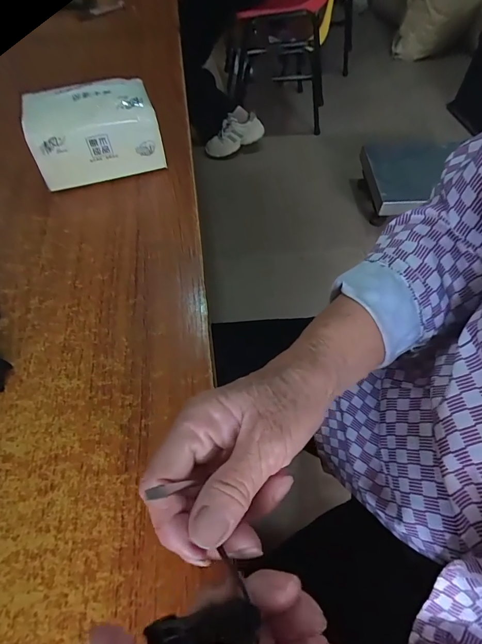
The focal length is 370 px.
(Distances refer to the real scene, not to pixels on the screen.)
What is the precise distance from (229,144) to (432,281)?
1326 mm

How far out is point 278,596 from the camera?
0.161 m

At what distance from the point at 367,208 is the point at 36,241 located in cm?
116.0

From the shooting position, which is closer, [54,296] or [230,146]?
[54,296]

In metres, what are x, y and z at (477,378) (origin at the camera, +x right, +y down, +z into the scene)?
(0.156, 0.037, 0.244)

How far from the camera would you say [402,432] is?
0.987 ft

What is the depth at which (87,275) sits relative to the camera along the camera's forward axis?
1.157ft

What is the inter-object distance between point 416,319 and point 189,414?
0.181 m

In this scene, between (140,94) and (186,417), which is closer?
(186,417)

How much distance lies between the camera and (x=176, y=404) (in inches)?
11.11

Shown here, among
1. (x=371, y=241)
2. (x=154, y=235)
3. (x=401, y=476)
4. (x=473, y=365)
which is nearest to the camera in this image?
(x=473, y=365)

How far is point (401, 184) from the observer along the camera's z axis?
3.640 feet

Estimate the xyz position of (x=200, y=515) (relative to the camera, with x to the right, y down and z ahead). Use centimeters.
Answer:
(-1.8, 8.7, 16.7)

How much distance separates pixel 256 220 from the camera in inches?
43.25

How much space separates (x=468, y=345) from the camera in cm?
25.1

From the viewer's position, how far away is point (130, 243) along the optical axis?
14.79 inches

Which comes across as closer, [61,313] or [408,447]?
[408,447]

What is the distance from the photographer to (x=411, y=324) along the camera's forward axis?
26.8 centimetres

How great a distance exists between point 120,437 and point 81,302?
0.440ft

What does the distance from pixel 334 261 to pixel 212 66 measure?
918 millimetres

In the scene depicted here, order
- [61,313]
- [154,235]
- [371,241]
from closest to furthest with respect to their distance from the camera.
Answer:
[61,313], [154,235], [371,241]

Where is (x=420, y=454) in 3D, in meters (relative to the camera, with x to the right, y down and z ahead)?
(0.137, 0.100, 0.282)

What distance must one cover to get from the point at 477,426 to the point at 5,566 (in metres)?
0.303
